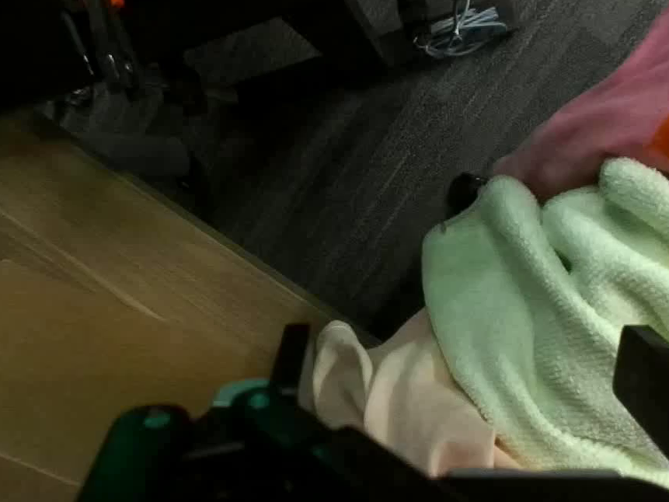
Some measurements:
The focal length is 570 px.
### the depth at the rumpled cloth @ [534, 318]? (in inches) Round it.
9 inches

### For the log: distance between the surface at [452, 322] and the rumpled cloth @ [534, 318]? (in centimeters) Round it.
6 centimeters

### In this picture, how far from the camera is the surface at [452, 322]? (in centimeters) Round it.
28 centimeters

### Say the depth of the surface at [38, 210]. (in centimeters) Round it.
62 centimeters

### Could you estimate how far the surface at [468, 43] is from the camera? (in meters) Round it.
0.85 meters

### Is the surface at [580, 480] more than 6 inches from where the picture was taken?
no

